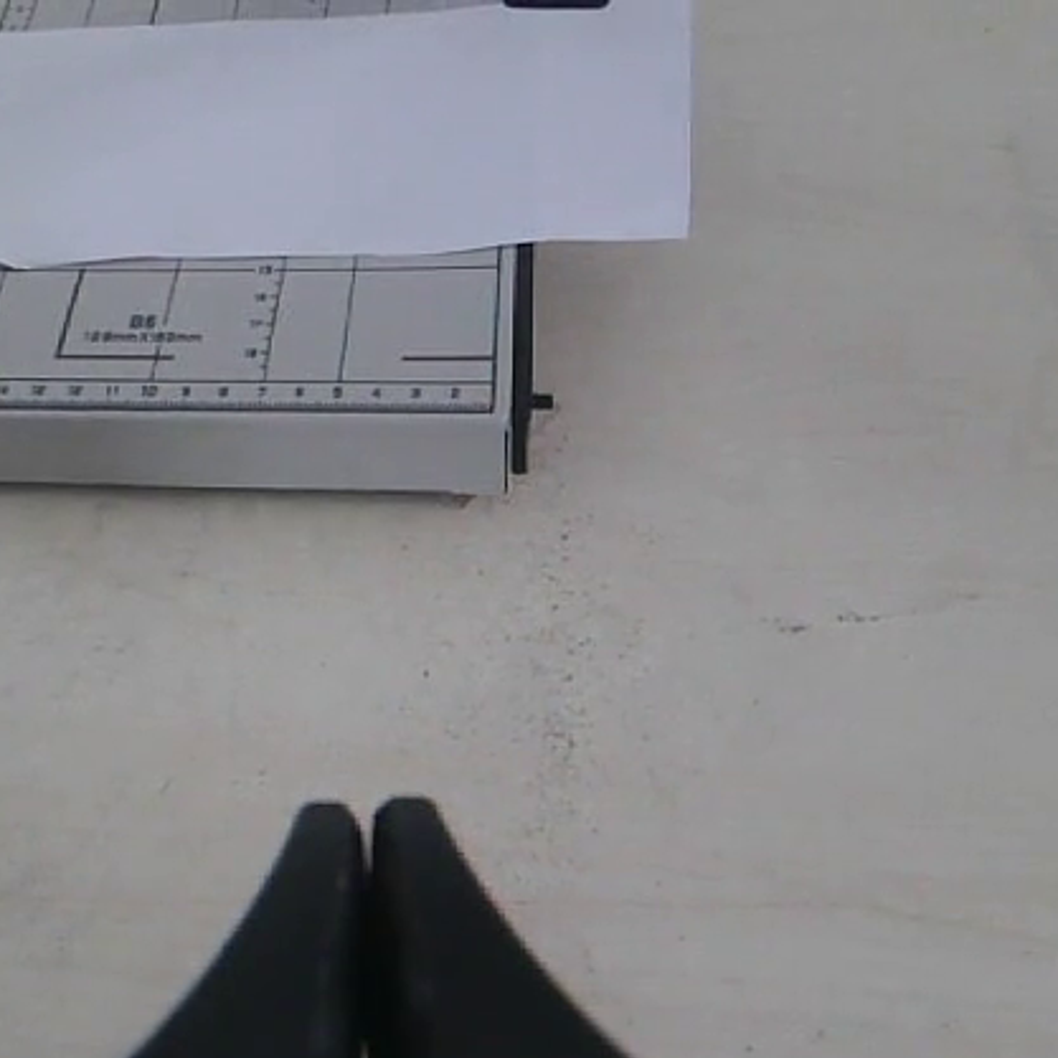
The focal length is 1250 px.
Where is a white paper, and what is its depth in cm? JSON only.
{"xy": [463, 128], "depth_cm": 36.8}
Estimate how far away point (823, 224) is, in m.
0.384
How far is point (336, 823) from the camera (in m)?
0.110
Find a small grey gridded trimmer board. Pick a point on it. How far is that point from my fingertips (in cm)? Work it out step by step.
Where the fingertips would meet: at (366, 887), depth ≈ 12.0 cm
Small grey gridded trimmer board: at (287, 374), depth ≈ 32.6 cm
Forward = object depth - fingertip depth = 32.6 - 12.0 = 20.6 cm
Right of the fingertips ≈ -2.1 cm
Down from the fingertips ≈ -7.9 cm
Distance = √(forward² + right² + down²) = √(20.6² + (-2.1)² + (-7.9)²) = 22.2 cm
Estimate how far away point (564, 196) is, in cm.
34.7
